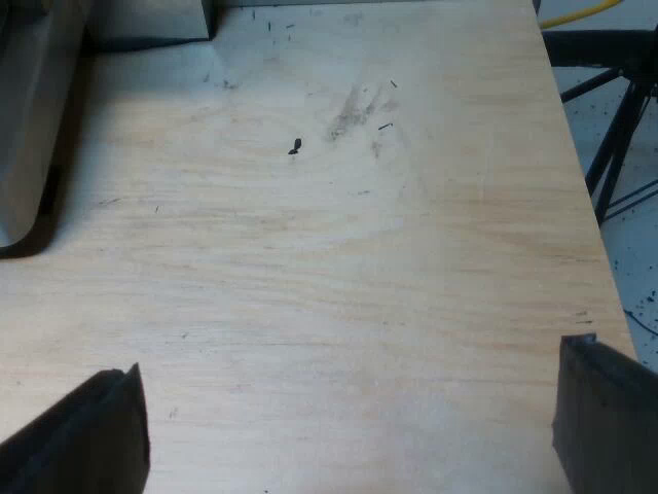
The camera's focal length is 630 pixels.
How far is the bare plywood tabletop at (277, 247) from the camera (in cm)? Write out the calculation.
Actual size ≈ 30.3 cm
Opposite edges: (23, 247), (601, 247)
Apparent size = 601 - 23 = 578 px
Depth = focal length · actual size / apparent size = 630 · 30.3 / 578 = 33.0 cm
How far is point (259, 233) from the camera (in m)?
0.337
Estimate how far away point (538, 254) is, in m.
0.326
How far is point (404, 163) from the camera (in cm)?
36.2
